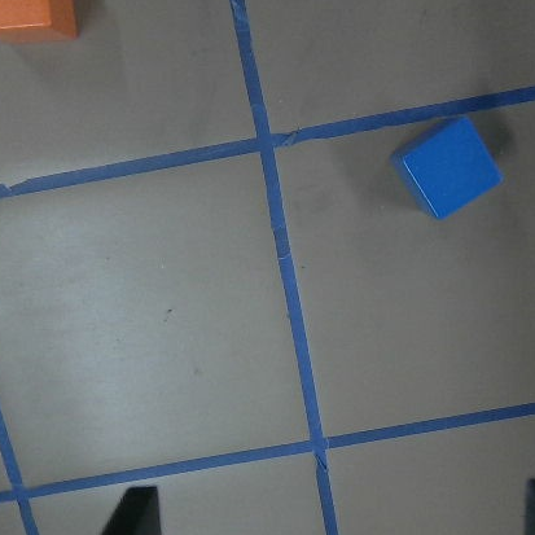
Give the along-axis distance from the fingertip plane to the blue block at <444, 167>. About 24.0 cm
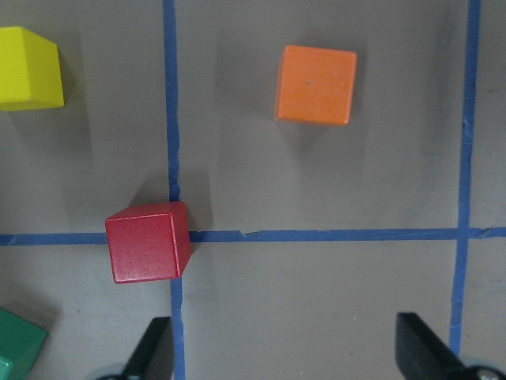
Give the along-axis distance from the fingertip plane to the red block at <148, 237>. About 10.3 cm
